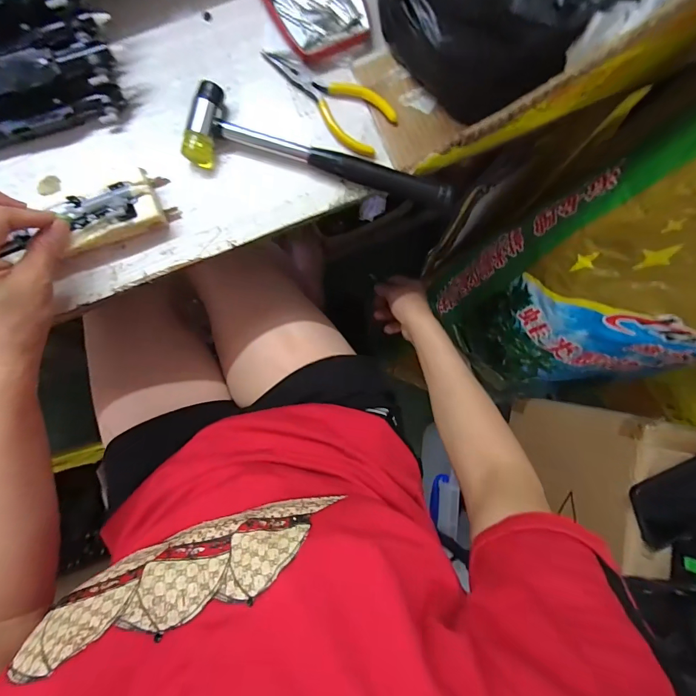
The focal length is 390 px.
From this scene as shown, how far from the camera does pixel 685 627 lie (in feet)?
1.415

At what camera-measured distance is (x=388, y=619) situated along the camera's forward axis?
17.7 cm

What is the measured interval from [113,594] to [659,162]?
0.521 metres

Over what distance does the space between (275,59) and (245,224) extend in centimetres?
14.9

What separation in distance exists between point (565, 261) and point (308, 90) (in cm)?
33.2

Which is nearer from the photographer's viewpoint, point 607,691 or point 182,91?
point 607,691

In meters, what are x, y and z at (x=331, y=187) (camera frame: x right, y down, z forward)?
(-0.014, -0.144, 0.351)

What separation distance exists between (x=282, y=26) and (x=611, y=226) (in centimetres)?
36.0

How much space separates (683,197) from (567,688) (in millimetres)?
365

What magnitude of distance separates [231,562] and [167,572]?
0.035 m

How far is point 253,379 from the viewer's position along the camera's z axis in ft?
1.498

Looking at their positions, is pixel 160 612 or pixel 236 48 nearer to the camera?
pixel 160 612

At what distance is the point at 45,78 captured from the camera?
11.59 inches

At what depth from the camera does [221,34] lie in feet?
1.128

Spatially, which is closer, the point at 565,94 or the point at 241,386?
the point at 565,94

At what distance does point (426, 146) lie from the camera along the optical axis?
14.16 inches

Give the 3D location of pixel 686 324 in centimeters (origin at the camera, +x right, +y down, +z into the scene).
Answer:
(37.3, -2.6, 43.2)

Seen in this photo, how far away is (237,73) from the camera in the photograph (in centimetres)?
34.6

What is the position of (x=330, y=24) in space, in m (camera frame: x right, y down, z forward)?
(-0.016, -0.293, 0.354)

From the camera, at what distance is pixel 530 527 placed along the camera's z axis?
9.66 inches

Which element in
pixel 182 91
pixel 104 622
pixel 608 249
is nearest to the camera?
pixel 104 622

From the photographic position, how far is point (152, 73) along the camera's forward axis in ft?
1.088

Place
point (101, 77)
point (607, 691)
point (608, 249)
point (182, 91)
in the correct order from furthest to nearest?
1. point (608, 249)
2. point (182, 91)
3. point (101, 77)
4. point (607, 691)
